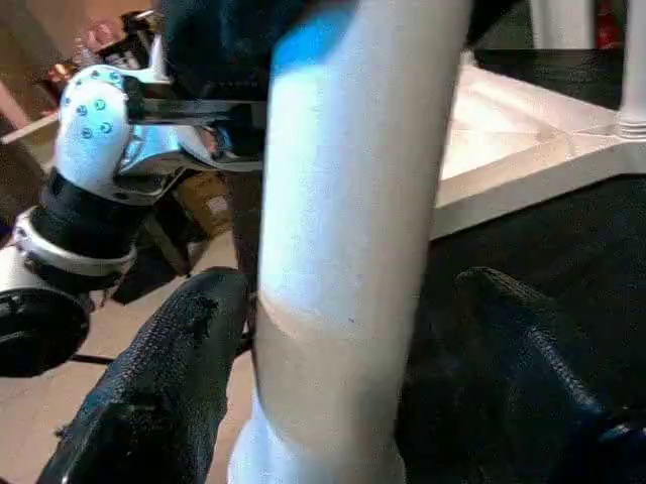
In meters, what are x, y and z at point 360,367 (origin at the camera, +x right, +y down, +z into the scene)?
(0.008, 0.026, 0.082)

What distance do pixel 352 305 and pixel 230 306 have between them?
0.027m

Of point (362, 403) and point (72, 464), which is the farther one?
point (362, 403)

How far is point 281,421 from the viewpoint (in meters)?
0.087

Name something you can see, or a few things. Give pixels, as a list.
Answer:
- leg (343,252)

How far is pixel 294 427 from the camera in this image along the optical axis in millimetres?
86

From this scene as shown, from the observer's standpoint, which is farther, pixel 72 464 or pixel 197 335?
pixel 197 335

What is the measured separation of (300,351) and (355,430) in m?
0.021

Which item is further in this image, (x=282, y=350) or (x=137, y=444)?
(x=282, y=350)

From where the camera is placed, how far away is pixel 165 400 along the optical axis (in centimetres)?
5.9

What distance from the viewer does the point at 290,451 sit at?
8.6 cm

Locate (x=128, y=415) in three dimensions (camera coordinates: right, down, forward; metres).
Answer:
(-0.027, 0.024, 0.054)

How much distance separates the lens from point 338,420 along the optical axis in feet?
0.274

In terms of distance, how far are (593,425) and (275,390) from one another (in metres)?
0.059

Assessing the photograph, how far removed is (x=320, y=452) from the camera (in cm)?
8.5

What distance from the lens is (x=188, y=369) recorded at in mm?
67

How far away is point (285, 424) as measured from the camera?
87 millimetres
